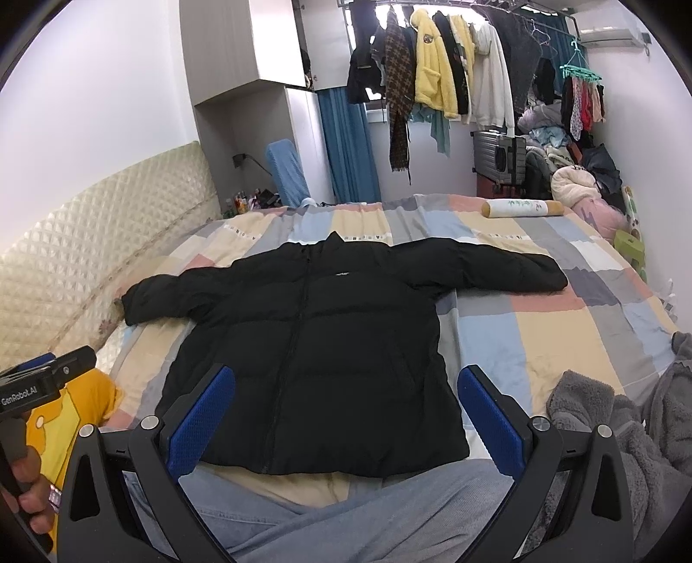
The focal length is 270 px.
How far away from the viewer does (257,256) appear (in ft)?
2.515

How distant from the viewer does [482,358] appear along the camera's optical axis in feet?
1.424

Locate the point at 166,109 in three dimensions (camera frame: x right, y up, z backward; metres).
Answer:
(-0.976, 0.984, -0.969)

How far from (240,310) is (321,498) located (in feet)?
1.475

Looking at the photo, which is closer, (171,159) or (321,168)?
(171,159)

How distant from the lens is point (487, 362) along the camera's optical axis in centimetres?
42.5

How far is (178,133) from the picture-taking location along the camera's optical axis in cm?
110.3

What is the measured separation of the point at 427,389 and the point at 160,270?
3.090 feet

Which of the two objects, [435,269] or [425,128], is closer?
[435,269]

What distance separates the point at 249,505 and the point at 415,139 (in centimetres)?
257.3

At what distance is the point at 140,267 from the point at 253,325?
27.70 inches

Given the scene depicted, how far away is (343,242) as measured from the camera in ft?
2.628

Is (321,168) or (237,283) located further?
(321,168)

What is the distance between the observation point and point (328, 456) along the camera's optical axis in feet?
0.986

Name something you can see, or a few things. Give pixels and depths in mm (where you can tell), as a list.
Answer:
- suitcase (502,160): 1562 mm
- rolled cylinder (523,208): 857 mm
- grey fleece garment (627,433)

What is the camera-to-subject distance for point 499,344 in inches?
17.75

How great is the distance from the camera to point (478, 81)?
110.0cm

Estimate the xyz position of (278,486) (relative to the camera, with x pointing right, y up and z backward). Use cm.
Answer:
(-10.0, -30.2, -31.6)
